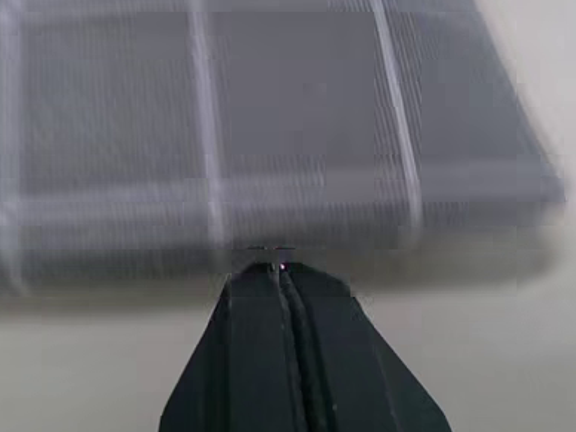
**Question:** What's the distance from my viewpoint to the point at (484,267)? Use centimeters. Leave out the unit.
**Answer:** 11.5

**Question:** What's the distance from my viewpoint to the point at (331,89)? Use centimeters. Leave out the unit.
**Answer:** 10.1

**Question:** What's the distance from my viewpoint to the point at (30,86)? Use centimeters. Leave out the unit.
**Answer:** 9.8

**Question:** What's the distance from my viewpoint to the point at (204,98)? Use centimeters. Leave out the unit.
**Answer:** 9.9

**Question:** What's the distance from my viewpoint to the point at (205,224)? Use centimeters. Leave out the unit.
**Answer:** 9.4

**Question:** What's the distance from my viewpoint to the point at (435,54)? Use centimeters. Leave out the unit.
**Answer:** 10.7

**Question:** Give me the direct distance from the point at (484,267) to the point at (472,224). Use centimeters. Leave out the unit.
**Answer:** 1.7

